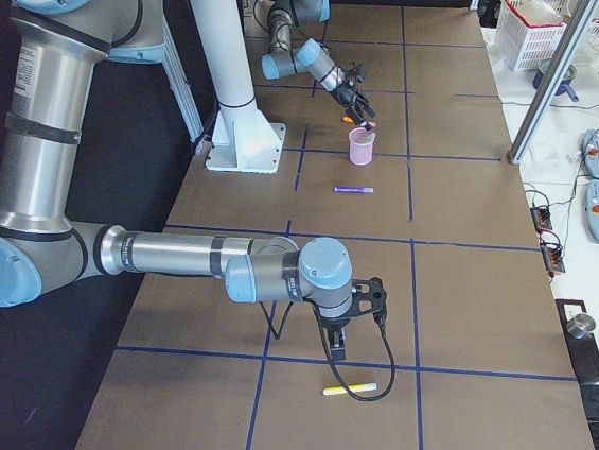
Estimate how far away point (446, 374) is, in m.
1.00
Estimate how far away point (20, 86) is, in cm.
53.7
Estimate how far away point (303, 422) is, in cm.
93.2
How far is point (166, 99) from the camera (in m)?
1.39
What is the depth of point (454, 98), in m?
1.67
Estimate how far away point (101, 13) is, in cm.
53.8
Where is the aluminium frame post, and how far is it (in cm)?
(578, 17), 102.6 cm
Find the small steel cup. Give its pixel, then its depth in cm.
(580, 325), 108.4 cm
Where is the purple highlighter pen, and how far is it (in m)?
(338, 188), 1.360 m
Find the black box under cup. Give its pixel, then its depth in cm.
(584, 353), 106.8 cm
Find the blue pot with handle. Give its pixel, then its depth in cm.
(565, 86), 176.5 cm
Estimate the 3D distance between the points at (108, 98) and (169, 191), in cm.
47.8
